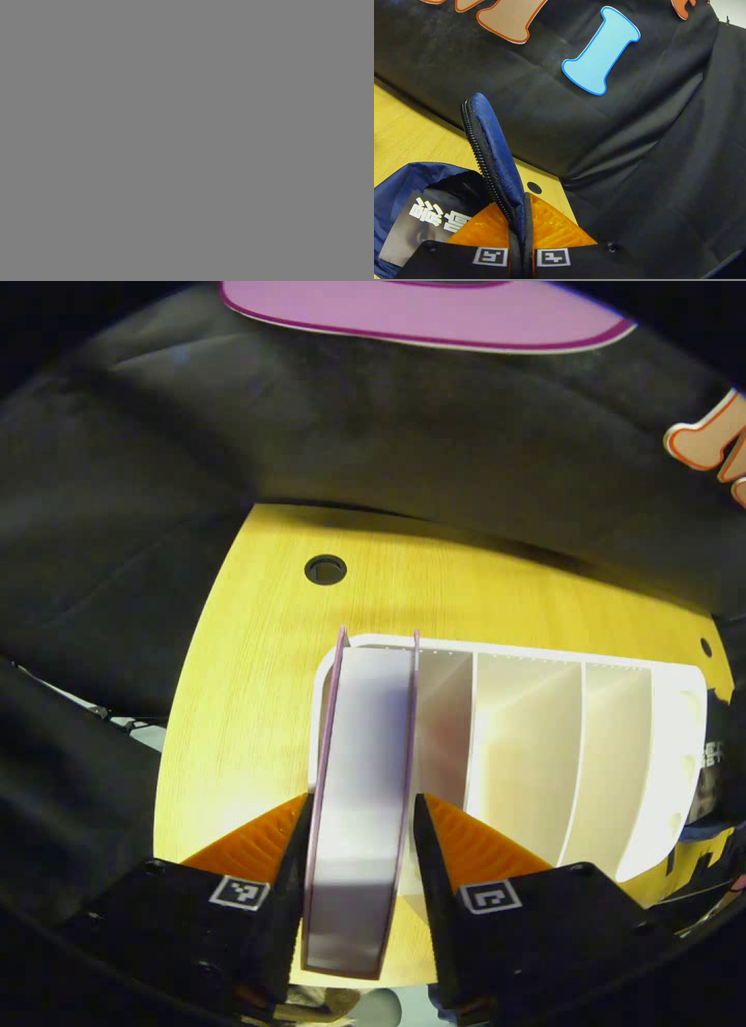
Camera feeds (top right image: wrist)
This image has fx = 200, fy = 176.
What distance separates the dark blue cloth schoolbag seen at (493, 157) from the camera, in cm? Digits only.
9.8
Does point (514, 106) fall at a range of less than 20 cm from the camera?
No.
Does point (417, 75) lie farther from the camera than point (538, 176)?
No.
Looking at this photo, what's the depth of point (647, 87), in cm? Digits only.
60.6
